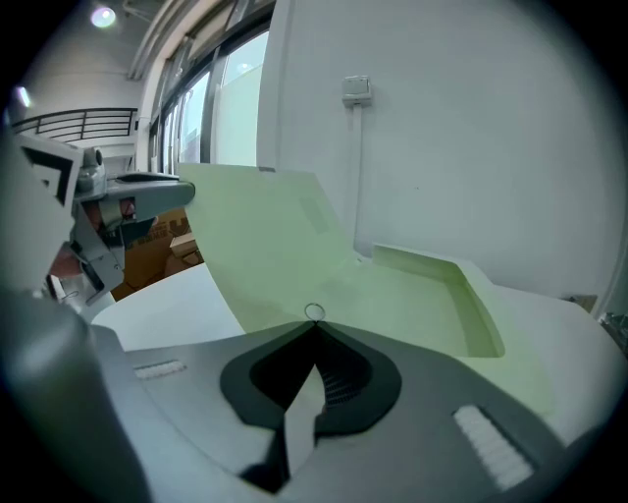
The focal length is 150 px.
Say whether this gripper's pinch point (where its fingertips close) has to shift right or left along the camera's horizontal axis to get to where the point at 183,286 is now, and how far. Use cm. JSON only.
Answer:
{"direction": "left", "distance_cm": 29.8}

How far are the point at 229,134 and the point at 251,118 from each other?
0.899 ft

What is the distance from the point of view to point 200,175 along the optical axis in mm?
146

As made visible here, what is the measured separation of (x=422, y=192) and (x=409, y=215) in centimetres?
7.5

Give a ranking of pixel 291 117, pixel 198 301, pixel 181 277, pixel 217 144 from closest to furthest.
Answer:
pixel 198 301 < pixel 181 277 < pixel 291 117 < pixel 217 144

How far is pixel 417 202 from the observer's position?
357 mm

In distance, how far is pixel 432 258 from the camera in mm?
267

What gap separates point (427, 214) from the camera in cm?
35.4

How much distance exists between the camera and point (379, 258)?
34.8 centimetres

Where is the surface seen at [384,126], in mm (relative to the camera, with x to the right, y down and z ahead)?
(191, -346, 325)

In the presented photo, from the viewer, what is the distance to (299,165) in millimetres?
460

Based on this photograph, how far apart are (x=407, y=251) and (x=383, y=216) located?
15.1 centimetres

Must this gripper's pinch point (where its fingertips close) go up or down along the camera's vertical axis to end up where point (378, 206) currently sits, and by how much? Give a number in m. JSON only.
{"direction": "up", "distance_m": 0.177}

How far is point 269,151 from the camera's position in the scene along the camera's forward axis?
1.520 feet

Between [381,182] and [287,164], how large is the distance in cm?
31.6

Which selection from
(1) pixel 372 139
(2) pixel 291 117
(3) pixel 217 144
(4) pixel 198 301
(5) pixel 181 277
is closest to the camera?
(4) pixel 198 301

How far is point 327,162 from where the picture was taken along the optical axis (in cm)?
42.4

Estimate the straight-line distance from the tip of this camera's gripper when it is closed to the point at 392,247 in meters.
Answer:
0.290

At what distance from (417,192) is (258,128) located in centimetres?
58.7

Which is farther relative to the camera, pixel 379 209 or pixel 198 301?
pixel 379 209

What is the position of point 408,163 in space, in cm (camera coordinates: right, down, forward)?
(25.3, -23.5, 33.5)

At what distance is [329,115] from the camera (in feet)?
1.210

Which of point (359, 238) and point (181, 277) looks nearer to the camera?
point (181, 277)

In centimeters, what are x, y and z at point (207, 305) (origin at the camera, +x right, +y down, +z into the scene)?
(-20.5, 10.5, 23.3)

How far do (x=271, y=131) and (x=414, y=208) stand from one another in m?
0.538

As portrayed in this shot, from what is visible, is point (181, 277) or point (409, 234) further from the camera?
point (409, 234)

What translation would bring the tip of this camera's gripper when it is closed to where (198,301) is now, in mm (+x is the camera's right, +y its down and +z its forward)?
(-224, 49, 131)
